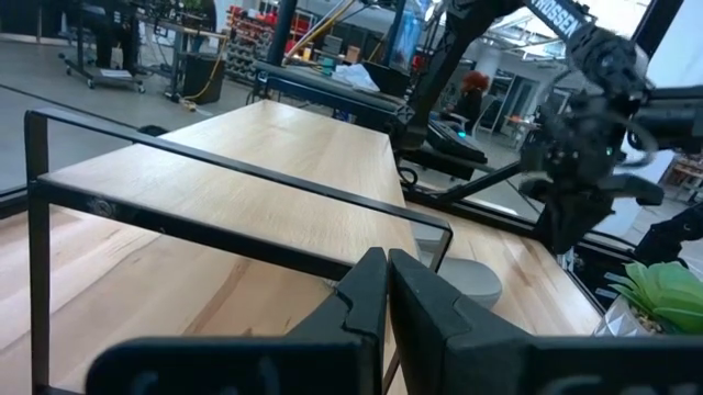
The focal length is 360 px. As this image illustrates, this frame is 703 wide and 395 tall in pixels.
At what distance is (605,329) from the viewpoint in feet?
0.948

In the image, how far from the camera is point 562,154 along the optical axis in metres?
0.424

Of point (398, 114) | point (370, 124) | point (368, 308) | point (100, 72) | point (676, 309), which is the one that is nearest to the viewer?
point (368, 308)

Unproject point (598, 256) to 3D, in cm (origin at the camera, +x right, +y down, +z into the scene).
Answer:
(52.2, 11.8, 75.7)

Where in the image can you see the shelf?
(254, 176)

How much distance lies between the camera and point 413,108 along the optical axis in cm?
67.3

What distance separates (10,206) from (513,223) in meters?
0.855

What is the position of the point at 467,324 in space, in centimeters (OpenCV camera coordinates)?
(1.9, 2.1, 6.1)

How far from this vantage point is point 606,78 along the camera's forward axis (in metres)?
0.424

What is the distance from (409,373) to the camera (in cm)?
8.1

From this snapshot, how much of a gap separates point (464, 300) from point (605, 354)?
3.7 cm

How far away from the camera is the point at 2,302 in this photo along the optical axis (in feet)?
0.961

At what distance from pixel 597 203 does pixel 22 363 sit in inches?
22.34

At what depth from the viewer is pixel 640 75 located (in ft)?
1.363

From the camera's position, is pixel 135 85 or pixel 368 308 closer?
pixel 368 308

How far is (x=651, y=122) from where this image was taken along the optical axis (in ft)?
1.312

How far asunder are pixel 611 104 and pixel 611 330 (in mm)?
274

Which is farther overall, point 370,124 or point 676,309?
point 370,124
